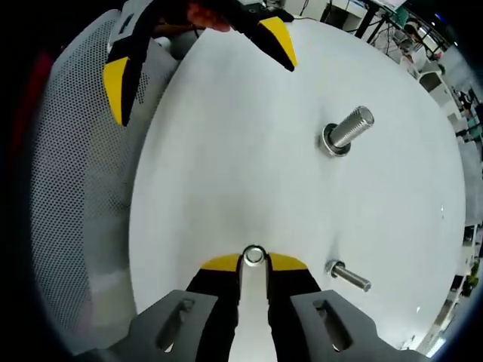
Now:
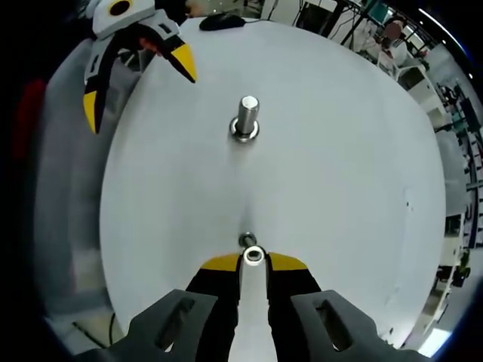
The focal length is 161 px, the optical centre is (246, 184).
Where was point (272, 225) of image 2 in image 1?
[353, 247]
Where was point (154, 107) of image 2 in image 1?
[208, 98]
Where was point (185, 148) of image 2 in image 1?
[261, 156]
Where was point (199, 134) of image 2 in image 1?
[278, 139]
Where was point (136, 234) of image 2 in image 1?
[187, 266]
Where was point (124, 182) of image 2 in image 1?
[167, 197]
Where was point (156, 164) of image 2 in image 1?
[219, 174]
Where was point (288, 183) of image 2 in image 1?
[369, 202]
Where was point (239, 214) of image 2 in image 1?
[326, 239]
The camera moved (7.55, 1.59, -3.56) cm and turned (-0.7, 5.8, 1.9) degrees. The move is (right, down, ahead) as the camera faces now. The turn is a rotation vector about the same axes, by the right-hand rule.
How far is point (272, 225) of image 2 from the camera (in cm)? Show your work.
Same point in image 1: (353, 247)
Lens distortion: too large to triangulate
Estimated depth ≈ 18.7 cm
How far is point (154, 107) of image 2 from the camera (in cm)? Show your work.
Same point in image 1: (208, 98)
Lens distortion: too large to triangulate
Estimated depth ≈ 19.4 cm
